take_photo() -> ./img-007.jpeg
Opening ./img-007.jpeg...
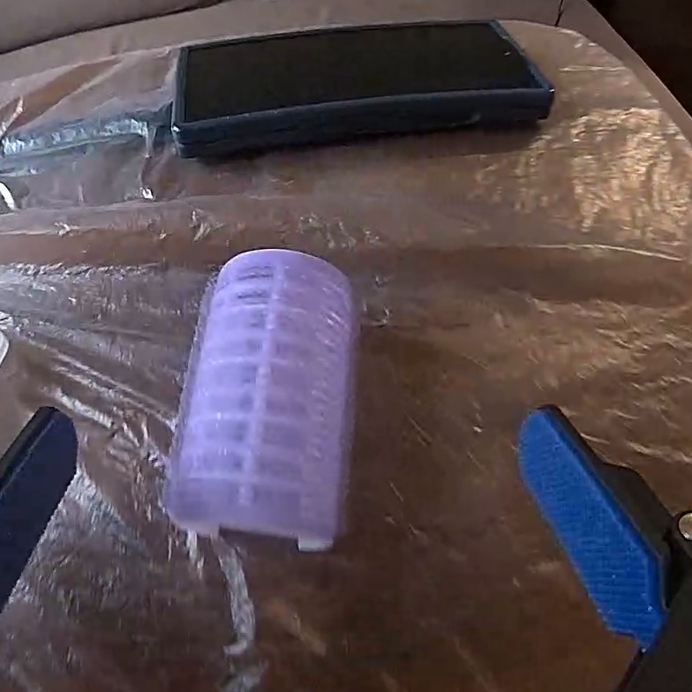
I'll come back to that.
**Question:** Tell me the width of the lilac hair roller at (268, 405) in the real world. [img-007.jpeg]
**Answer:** About 1.5 in.

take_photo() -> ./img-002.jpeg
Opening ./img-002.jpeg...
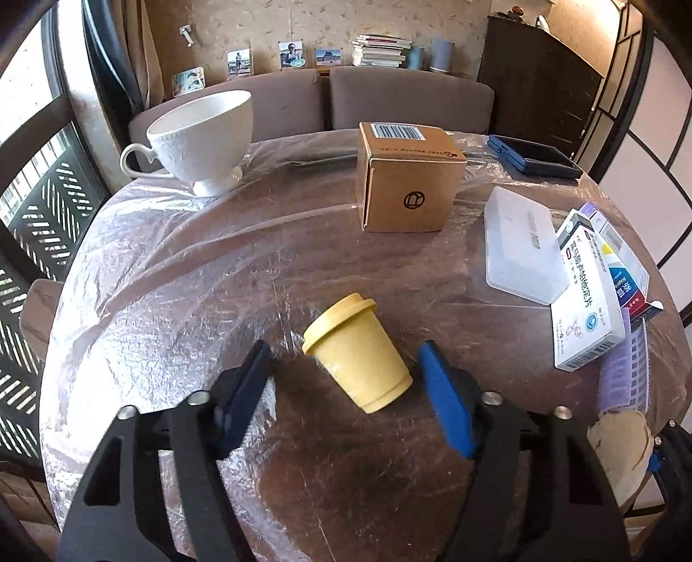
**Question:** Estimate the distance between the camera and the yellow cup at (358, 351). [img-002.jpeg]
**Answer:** About 3.7 in.

